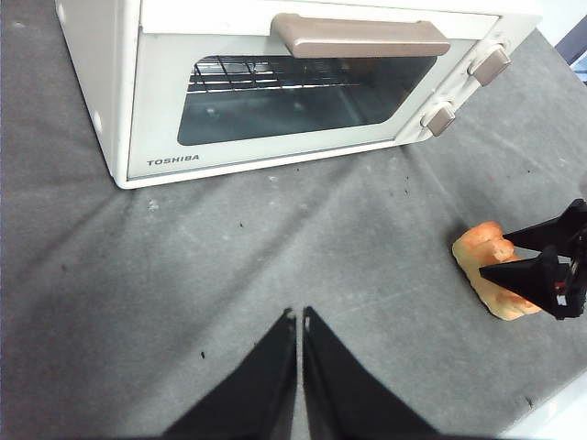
(1) To line the tool tip up with the beige handle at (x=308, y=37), do you move up or down in the image?
Solution: That's a move up.
(2) How far apart are the jaw tips and the bread? Use millimetres. No need to be exact.
Solution: 362 mm away.
(3) Say the depth of the beige handle. Use millimetres. No need to be exact.
Solution: It's 239 mm away.
(4) For alignment with the beige handle, what lateral step should the arm take? Use millimetres. No need to be exact.
Solution: From here, 5 mm to the right.
